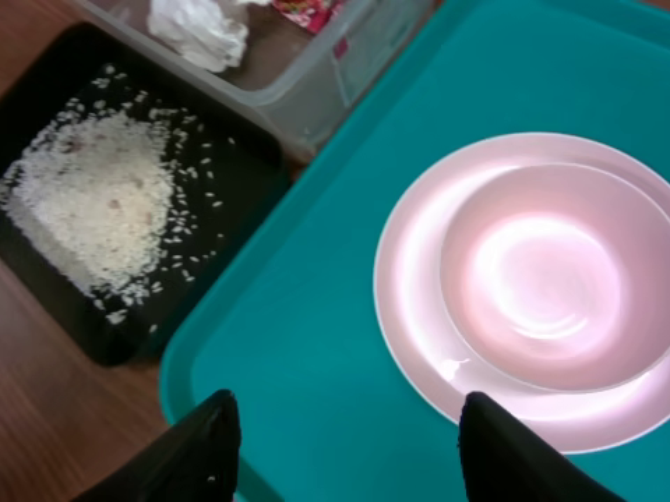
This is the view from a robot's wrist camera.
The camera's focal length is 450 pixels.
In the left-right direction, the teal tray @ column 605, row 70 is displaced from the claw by 0.177 meters to the right.
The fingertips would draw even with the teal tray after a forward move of 0.266 meters.
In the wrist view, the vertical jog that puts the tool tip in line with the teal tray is 0.055 meters up.
